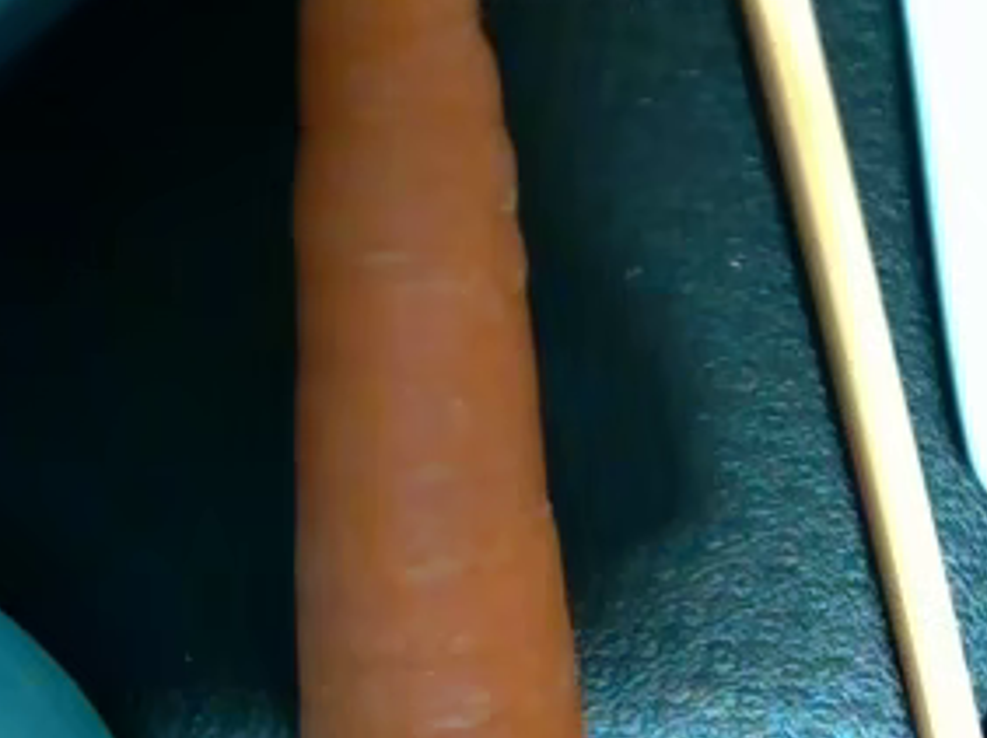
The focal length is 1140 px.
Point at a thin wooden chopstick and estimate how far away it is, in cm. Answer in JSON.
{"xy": [946, 704], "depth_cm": 13.2}
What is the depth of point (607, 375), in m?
0.127
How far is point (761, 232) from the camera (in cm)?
12.8
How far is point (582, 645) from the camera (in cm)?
12.9
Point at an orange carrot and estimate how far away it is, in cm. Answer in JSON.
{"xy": [425, 351], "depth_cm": 10.1}
